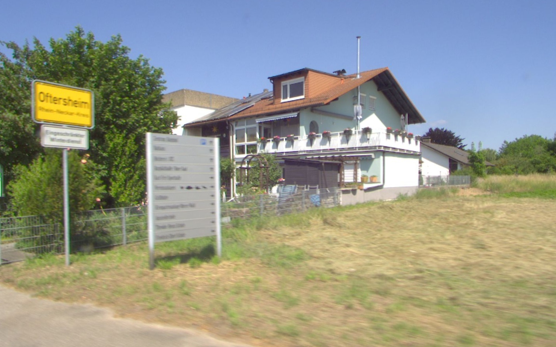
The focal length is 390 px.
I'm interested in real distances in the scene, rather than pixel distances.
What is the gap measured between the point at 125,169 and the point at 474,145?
40.5 metres

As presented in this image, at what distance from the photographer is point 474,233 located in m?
9.99

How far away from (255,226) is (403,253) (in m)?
4.45

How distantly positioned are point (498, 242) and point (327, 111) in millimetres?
18283

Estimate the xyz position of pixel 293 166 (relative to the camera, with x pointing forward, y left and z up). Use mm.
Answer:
(17312, -675, 304)

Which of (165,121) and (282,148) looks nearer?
(165,121)

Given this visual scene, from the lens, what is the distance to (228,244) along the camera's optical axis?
9.74 meters

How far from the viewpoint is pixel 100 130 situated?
11801 mm

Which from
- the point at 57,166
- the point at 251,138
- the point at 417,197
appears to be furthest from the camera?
the point at 251,138

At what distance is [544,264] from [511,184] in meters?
35.2

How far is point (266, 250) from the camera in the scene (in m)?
8.92

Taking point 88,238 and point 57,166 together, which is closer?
point 57,166

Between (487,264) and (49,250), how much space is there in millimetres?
8693

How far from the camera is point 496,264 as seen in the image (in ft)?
22.5

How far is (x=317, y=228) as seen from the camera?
11830mm

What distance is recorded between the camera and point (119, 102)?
12.6 metres

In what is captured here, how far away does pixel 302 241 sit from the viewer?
9978mm

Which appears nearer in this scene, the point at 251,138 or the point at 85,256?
the point at 85,256

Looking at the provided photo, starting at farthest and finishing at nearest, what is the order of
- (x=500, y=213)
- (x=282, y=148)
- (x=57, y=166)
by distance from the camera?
(x=282, y=148)
(x=500, y=213)
(x=57, y=166)

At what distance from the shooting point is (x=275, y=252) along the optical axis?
27.6 feet

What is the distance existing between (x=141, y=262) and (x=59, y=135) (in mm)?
2547

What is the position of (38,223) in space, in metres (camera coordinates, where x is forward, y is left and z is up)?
(7.79, 4.83, -0.97)

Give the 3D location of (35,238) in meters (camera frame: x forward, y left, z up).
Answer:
(7.79, 4.90, -1.26)
